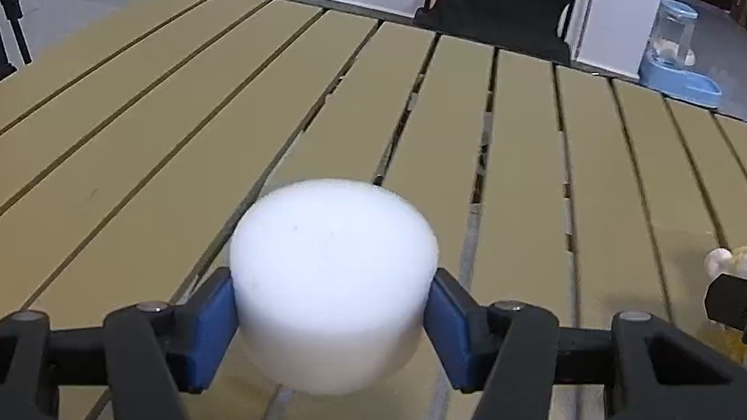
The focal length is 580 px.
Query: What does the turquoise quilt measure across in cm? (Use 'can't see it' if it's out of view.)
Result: can't see it
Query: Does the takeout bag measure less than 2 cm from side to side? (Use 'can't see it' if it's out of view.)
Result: can't see it
